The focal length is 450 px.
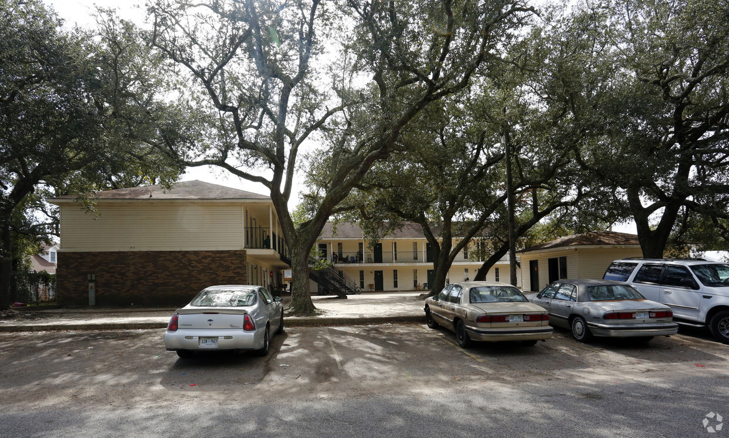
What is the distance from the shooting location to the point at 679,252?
25391mm

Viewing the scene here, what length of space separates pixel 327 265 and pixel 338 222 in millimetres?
6886

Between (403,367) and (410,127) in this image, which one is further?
(410,127)

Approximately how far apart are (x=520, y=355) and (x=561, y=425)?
14.1ft

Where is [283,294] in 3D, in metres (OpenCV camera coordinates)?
(-6.36, 5.94, 35.72)

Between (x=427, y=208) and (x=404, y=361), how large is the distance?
1402 centimetres

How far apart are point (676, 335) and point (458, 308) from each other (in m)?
5.97

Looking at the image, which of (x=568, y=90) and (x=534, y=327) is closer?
(x=534, y=327)

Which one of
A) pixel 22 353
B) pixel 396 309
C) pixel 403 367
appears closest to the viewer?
pixel 403 367

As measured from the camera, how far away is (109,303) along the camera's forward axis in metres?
20.2

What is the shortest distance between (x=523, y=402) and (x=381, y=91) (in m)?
11.1

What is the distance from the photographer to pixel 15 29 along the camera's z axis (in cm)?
1309

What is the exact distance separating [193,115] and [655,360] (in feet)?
49.5

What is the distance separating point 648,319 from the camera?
9.34m

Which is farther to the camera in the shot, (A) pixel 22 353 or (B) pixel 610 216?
(B) pixel 610 216

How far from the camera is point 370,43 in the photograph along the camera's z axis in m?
13.2

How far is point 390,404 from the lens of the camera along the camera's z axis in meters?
6.02

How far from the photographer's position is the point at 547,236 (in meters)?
30.8

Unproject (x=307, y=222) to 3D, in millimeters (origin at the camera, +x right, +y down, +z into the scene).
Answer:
(-2257, 150, 17875)

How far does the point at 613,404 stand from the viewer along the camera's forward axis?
19.0ft

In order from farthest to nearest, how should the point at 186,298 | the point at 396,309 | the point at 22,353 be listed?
the point at 186,298 > the point at 396,309 > the point at 22,353

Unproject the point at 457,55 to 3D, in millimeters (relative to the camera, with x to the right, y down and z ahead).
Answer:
(2705, -4753, 13180)

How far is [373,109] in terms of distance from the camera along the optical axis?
1452 centimetres
